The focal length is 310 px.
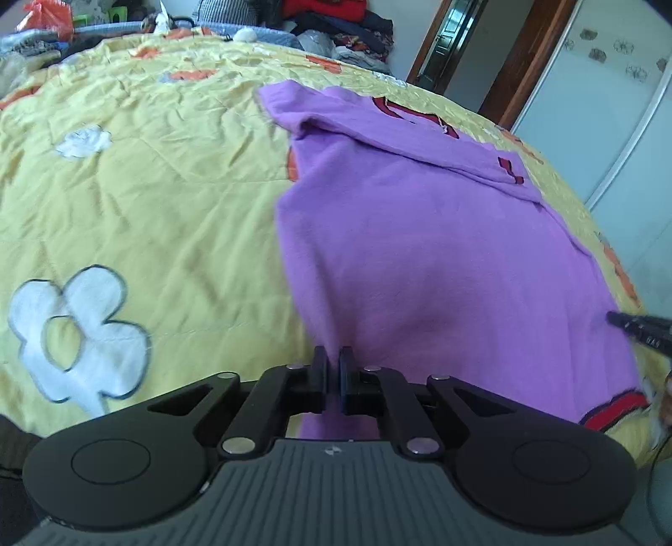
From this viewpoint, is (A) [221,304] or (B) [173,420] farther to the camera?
(A) [221,304]

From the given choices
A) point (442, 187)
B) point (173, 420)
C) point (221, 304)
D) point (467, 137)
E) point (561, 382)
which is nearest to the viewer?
point (173, 420)

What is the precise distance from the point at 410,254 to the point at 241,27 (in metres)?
1.060

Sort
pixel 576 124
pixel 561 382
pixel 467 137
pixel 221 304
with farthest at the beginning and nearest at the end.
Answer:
pixel 576 124, pixel 467 137, pixel 561 382, pixel 221 304

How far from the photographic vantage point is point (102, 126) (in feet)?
0.770

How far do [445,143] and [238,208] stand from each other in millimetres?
358

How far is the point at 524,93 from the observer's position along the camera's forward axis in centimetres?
119.1

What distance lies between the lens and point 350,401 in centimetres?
9.5

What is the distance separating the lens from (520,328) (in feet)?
0.706

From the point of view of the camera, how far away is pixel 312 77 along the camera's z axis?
1.648ft

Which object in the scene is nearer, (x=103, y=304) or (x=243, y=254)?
(x=103, y=304)

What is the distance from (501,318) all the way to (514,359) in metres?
0.036

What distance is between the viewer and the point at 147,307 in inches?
5.87

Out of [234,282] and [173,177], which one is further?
[173,177]

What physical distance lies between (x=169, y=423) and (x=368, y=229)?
20.2 cm

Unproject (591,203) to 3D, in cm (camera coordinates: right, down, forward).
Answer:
(92.1, -28.2, 79.6)

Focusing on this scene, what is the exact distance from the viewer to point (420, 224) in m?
0.263

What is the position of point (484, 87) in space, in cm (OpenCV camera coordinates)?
(203.5, -258.9, 321.5)

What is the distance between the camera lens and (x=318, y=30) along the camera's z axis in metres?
1.558

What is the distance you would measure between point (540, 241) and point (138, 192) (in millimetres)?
429

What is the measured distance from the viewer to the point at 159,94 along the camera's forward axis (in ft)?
0.993

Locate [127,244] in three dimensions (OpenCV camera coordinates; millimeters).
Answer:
(-129, -24, 168)

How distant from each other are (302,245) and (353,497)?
0.166 m
